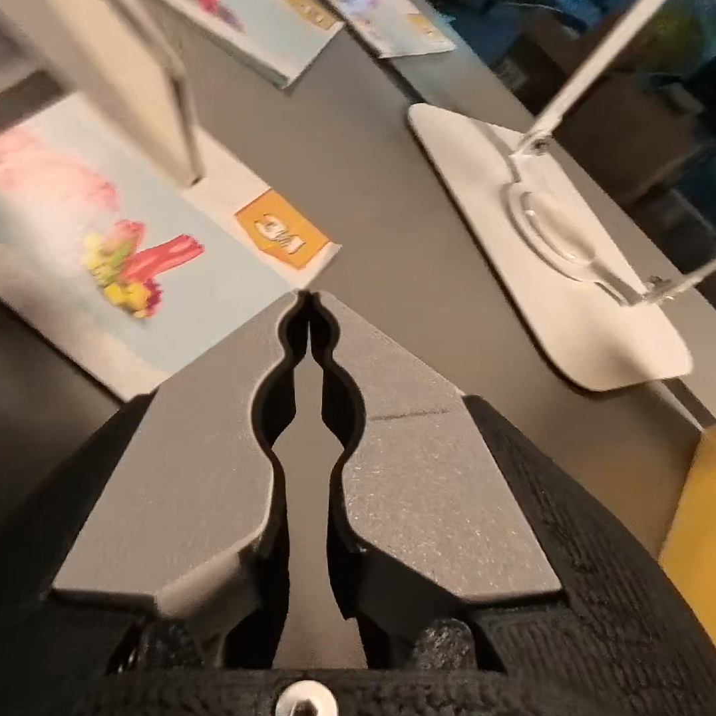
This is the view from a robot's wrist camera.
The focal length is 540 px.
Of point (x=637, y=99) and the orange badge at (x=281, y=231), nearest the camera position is the orange badge at (x=281, y=231).
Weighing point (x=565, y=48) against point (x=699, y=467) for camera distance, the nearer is point (x=699, y=467).
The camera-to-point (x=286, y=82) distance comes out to 295 mm.
